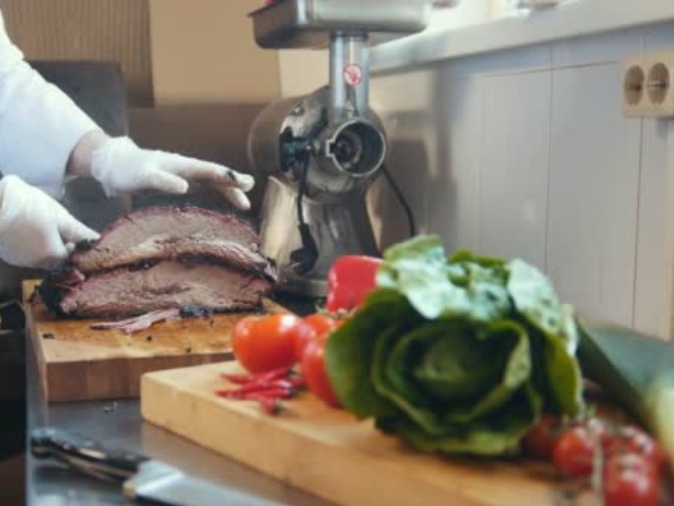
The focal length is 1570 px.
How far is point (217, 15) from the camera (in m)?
2.673
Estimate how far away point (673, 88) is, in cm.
155.2
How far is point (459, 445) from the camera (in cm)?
118.4
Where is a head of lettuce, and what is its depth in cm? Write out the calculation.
Position in the image: (456, 351)
Edge pixels: (328, 339), (577, 363)
Apparent span = sqrt((577 - 328)**2 + (363 - 339)**2) = 250 px
Actual span ~ 19.1 cm
Distance from the camera = focal length * actual span / apparent span = 1570 * 19.1 / 250 = 119.9 cm
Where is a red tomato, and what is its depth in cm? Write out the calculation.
Position in the image: (318, 371)
Edge pixels: (310, 339), (325, 403)
Apparent span = sqrt((325 - 310)**2 + (403 - 339)**2) = 66 px
Actual span ~ 5.5 cm
Distance from the camera = focal length * actual span / apparent span = 1570 * 5.5 / 66 = 130.8 cm
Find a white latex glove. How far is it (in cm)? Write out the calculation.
Position in the image: (163, 172)
Edge pixels: (91, 160), (252, 186)
Apparent span = sqrt((252 - 91)**2 + (186 - 160)**2) = 163 px
Actual span ~ 20.2 cm
Distance from the camera = focal length * actual span / apparent span = 1570 * 20.2 / 163 = 194.6 cm
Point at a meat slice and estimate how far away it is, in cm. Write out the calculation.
Position in the image: (155, 290)
Edge pixels: (43, 294), (270, 284)
Apparent span = sqrt((270 - 43)**2 + (294 - 284)**2) = 227 px
Actual span ~ 25.9 cm
Distance from the camera = focal length * actual span / apparent span = 1570 * 25.9 / 227 = 179.1 cm
